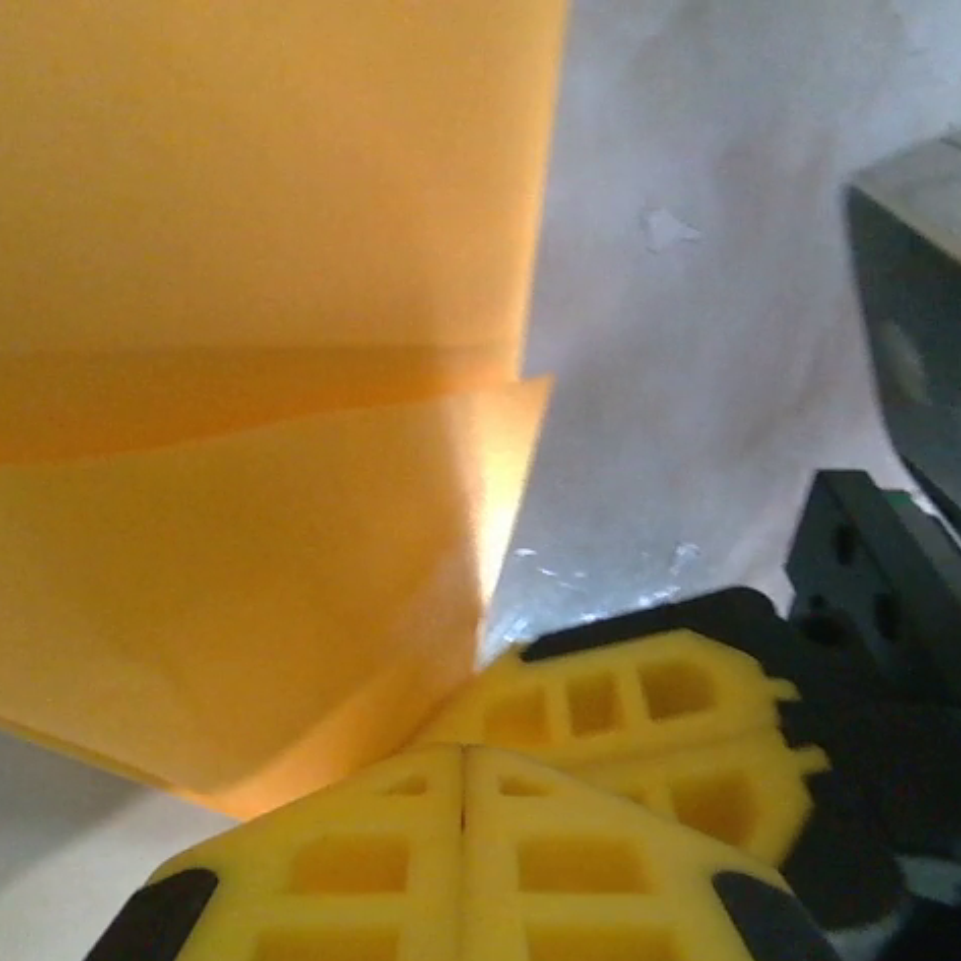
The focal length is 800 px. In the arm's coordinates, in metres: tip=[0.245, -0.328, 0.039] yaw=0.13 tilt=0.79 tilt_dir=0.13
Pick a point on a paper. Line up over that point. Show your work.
Paper: at (187, 385)
Going straight down, the gripper lands at: (347, 697)
Offset right in the picture ≈ -0.015 m
Offset up in the picture ≈ 0.046 m
Picture right, in the arm's axes = (cos(yaw), sin(yaw)) = (cos(0.13), sin(0.13)) = (0.992, 0.130)
Picture up, in the arm's axes = (-sin(yaw), cos(yaw)) = (-0.130, 0.992)
Move = offset right * picture right + offset up * picture up = -0.015 * (0.992, 0.130) + 0.046 * (-0.130, 0.992) = (-0.021, 0.044) m
Target = tip + move = (0.245, -0.328) + (-0.021, 0.044) = (0.224, -0.284) m
Distance to move = sqrt((-0.021)^2 + 0.044^2) = 0.049 m
Already lined up (within 0.02 m)? 0.049 >= 0.02, so no
